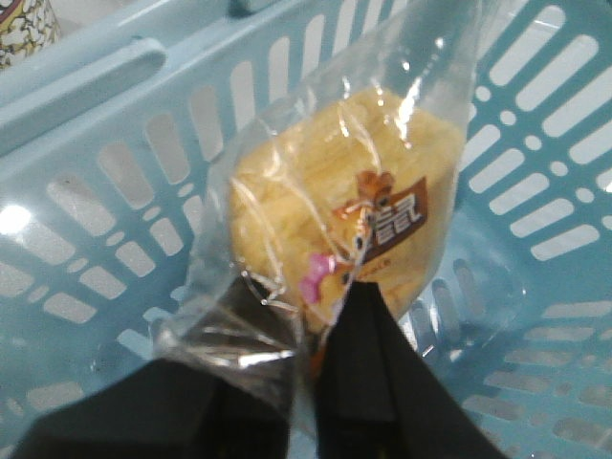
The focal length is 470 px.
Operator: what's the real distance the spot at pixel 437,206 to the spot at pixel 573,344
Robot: 15.5 centimeters
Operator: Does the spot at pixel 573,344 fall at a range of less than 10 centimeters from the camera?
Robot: nope
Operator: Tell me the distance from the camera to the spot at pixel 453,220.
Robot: 33.0 centimeters
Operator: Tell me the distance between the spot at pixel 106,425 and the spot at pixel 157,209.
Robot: 17.7 centimeters
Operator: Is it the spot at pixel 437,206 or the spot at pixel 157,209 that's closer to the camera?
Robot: the spot at pixel 437,206
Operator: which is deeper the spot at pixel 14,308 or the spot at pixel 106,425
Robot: the spot at pixel 14,308
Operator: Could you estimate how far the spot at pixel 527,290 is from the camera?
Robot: 31.5 centimeters
